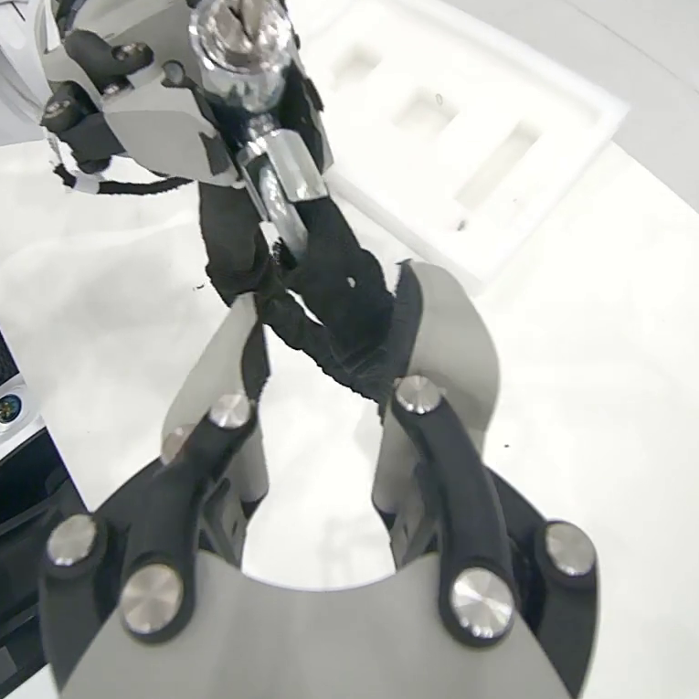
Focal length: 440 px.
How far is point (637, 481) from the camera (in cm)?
33.4
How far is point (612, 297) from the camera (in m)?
0.371
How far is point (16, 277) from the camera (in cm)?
48.2
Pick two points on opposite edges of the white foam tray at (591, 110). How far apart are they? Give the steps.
Actual span ≈ 22.3 cm
Opposite edges: (368, 216), (495, 29)
Span in pixels = √((495 − 368)² + (216 − 29)²) = 226 px
